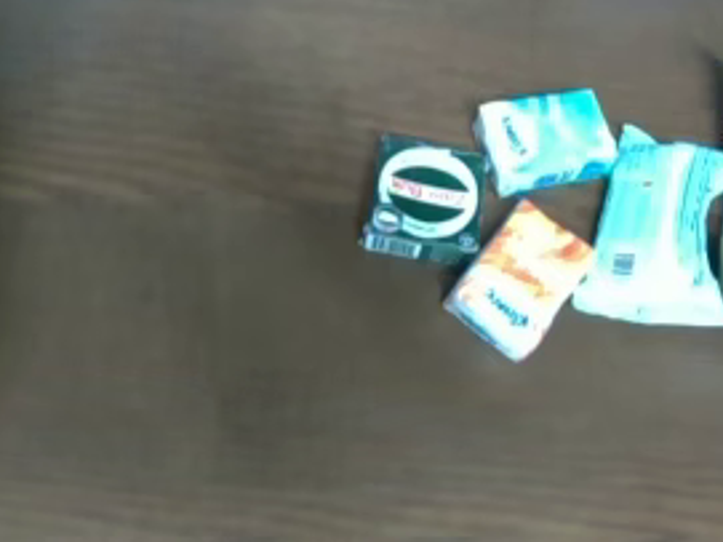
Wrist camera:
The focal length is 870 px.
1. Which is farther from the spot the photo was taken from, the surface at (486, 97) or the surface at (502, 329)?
The surface at (486, 97).
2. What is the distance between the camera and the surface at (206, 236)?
48.4 cm.
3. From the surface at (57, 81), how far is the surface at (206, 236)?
13.1 cm.
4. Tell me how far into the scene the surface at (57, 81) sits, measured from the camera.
51.2 cm.
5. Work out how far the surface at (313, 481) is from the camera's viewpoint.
43.5 cm.
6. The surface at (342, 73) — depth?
53.7 cm.
